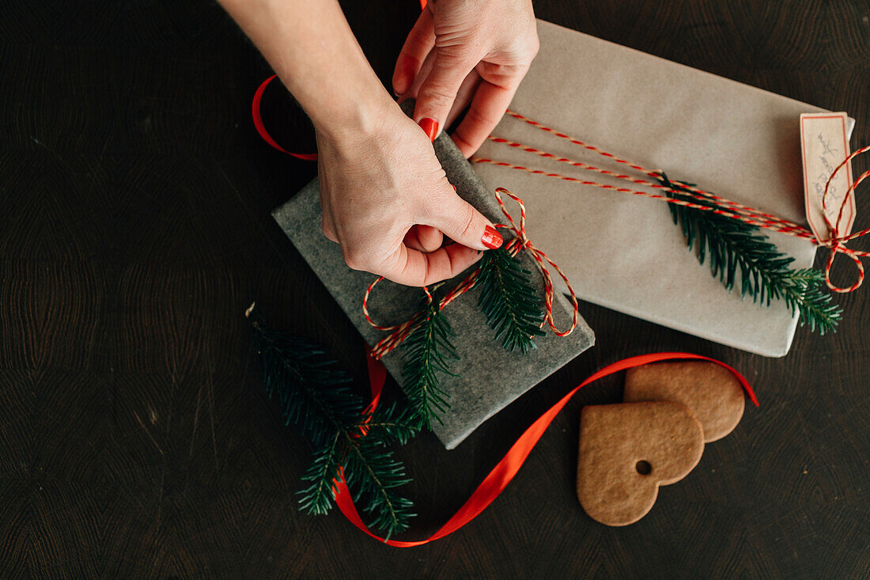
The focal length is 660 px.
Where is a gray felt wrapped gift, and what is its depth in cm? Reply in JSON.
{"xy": [468, 322], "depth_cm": 40.3}
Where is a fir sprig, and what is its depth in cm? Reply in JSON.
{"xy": [336, 430], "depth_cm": 41.3}
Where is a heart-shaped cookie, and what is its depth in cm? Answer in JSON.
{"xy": [633, 456], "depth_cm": 42.5}
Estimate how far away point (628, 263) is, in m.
0.417
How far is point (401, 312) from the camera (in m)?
0.411
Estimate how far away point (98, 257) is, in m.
0.449
